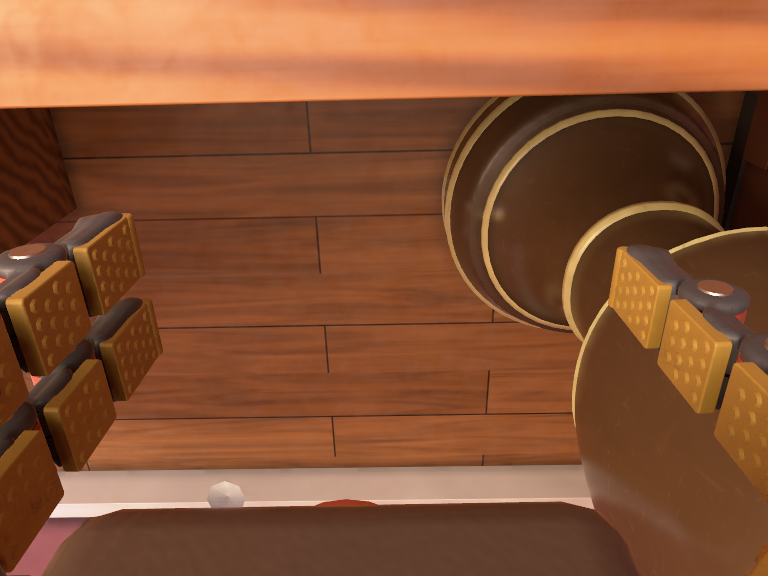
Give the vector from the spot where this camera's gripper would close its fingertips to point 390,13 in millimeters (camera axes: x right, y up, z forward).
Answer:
(5, 166, 192)

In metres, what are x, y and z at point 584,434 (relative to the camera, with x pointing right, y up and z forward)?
(0.206, -0.151, 0.602)

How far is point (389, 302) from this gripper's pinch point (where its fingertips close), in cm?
122.8

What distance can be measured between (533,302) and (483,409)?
1.670ft

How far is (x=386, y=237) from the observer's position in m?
1.321

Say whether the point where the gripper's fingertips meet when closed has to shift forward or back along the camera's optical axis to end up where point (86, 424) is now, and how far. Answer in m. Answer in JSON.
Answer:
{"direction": "back", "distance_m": 0.035}

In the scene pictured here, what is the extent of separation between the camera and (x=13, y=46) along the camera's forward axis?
1.217ft

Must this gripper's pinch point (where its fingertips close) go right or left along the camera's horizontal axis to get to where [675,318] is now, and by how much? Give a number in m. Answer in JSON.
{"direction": "right", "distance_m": 0.067}

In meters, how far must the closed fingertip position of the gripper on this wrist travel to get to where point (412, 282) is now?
1.205

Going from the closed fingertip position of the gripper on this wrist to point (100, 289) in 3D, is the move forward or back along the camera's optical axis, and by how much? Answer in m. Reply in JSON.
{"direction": "back", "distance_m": 0.027}

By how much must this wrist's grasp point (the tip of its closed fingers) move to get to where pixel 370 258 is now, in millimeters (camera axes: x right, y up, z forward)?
(-30, 65, 1176)

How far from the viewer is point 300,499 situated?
60.43 inches

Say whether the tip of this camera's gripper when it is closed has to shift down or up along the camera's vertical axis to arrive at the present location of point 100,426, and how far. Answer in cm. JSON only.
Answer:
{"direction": "down", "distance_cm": 3.6}

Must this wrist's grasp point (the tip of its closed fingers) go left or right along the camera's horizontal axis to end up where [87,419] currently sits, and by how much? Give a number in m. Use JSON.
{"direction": "left", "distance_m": 0.067}

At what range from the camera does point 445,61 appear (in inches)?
14.70

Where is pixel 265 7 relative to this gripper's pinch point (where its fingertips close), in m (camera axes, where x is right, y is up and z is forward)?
(-0.072, 0.170, 0.191)

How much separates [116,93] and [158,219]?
0.978m

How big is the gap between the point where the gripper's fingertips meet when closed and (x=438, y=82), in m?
0.250

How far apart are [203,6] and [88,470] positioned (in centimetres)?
162.6

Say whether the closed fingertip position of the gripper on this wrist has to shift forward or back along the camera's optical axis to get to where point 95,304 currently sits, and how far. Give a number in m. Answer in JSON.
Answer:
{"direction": "back", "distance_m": 0.026}
